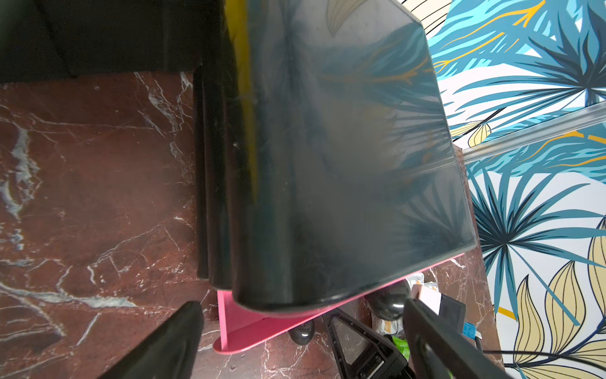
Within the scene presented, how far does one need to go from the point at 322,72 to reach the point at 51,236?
0.237 metres

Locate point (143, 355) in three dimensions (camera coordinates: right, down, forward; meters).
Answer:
(-0.048, 0.047, 0.064)

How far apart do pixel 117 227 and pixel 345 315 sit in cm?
24.2

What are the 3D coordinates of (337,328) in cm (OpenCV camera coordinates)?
(4.3, 16.1, 26.2)

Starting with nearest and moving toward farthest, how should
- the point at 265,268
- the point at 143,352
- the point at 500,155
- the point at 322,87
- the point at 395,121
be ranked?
the point at 143,352 < the point at 265,268 < the point at 322,87 < the point at 395,121 < the point at 500,155

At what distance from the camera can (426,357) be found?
0.081 meters

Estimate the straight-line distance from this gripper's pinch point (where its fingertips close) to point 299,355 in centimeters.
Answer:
20.9

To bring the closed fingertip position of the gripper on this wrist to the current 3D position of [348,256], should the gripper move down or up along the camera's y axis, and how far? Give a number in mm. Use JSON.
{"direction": "up", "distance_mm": 22}

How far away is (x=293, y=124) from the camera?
0.341ft

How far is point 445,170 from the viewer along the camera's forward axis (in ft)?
0.537

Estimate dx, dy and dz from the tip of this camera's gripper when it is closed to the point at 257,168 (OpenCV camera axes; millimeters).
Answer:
(-21, -59, 6)

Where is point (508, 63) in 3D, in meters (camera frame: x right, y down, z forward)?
(0.399, -0.227, 0.407)

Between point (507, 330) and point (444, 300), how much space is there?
1.998ft

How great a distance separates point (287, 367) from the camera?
0.243 m

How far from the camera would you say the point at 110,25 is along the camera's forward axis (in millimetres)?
154

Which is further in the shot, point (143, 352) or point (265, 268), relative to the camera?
point (265, 268)

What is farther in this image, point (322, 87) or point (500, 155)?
point (500, 155)

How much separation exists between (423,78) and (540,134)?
2.245ft

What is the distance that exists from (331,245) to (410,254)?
0.182ft

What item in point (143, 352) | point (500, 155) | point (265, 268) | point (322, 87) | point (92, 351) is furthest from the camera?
point (500, 155)

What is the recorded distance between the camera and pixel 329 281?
0.086 meters

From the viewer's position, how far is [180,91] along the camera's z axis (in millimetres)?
246

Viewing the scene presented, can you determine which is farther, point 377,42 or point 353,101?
point 377,42

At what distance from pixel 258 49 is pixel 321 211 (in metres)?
0.087

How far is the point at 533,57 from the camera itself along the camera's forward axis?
39.5cm

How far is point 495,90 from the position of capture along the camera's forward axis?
0.473m

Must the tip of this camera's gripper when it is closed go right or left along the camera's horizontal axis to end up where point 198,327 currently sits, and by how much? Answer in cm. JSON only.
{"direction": "left", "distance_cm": 4.6}
